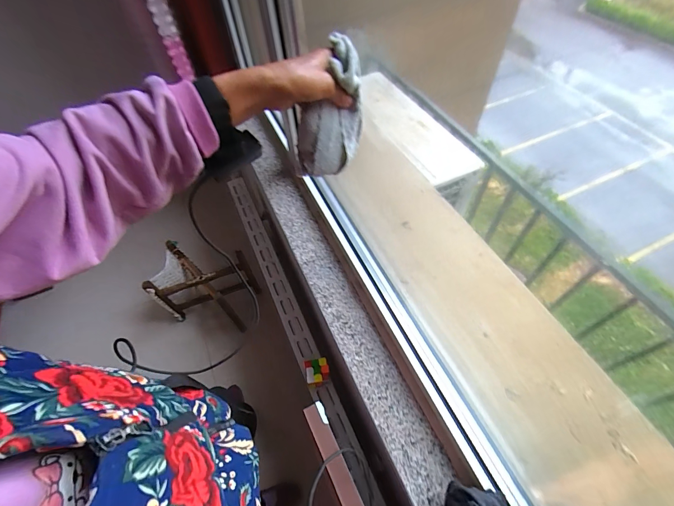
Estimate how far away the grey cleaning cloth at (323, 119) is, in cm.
42.6
